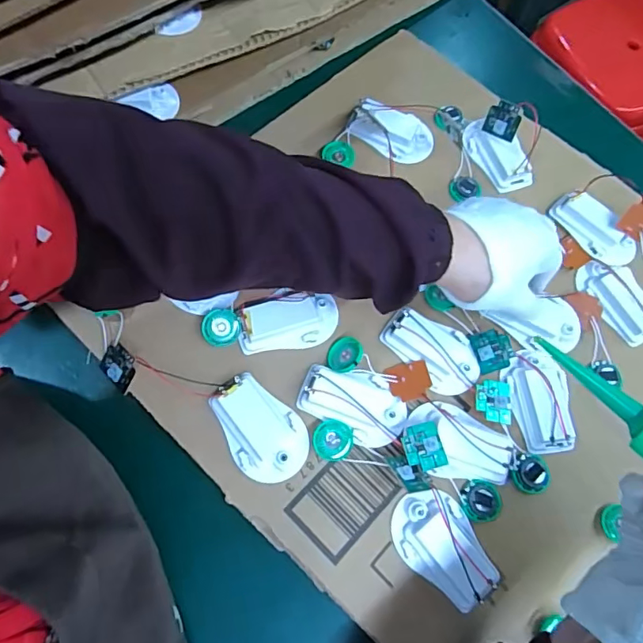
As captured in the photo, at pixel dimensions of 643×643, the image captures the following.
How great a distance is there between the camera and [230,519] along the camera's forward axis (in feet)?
1.112

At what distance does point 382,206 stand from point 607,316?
23.8 cm

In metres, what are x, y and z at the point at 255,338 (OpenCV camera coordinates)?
(-0.049, 0.013, 0.369)

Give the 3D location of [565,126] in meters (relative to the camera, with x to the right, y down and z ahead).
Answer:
(0.245, -0.195, 0.488)

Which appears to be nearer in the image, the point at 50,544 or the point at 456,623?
the point at 50,544

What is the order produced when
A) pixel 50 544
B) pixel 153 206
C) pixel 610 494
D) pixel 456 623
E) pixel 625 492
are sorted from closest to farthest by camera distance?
1. pixel 50 544
2. pixel 153 206
3. pixel 625 492
4. pixel 456 623
5. pixel 610 494

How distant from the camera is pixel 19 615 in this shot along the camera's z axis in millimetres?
189

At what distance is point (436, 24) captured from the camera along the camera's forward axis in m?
0.515

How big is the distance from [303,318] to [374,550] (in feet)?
0.563

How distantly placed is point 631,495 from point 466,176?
0.292 metres

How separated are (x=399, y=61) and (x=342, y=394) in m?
0.344

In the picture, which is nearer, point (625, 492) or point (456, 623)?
point (625, 492)

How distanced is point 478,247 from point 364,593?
0.789 ft

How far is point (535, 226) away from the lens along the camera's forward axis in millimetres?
325

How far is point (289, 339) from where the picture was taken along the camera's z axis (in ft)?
1.252

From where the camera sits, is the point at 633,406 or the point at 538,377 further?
the point at 538,377

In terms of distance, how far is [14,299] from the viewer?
0.739ft

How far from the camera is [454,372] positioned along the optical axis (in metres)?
0.373

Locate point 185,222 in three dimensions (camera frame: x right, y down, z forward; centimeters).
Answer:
(-6.7, -4.8, 24.3)

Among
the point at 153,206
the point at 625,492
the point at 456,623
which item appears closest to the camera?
the point at 153,206

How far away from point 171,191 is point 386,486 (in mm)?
244

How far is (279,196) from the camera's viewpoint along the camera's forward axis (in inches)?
10.17

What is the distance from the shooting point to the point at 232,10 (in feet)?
1.415
